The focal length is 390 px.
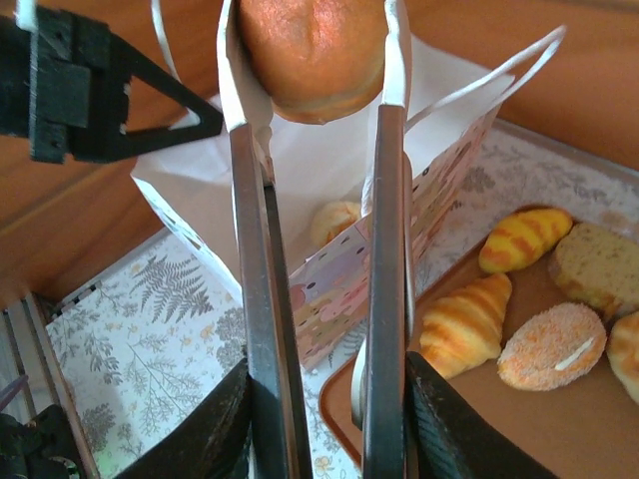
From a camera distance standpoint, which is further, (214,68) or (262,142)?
(214,68)

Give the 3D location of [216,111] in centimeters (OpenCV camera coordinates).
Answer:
(-6.8, -8.6, 25.3)

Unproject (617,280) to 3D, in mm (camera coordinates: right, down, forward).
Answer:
(307, 39, 398)

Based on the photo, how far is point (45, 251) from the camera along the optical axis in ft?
1.92

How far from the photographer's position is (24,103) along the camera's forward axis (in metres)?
0.18

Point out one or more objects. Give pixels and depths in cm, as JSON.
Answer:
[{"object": "croissant", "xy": [465, 324], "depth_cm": 38.3}, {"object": "tray", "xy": [499, 419], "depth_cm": 36.9}, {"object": "dull brown slice", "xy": [599, 264], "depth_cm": 41.2}, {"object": "yellow striped roll", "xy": [524, 238], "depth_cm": 43.7}, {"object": "bun", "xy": [316, 50], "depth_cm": 13.9}]

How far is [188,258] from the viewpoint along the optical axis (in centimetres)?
58.5

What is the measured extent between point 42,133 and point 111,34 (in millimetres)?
61

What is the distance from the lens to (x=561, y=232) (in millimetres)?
444

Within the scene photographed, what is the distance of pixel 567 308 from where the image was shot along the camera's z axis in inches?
14.61

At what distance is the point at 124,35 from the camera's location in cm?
49.6

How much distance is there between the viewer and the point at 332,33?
13.6cm

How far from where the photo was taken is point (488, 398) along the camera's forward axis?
15.01 inches

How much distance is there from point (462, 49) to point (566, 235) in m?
0.35

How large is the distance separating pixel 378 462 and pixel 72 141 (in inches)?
7.95

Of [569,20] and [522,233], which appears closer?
[522,233]

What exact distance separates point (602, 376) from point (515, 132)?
0.38 meters

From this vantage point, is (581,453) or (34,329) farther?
(34,329)
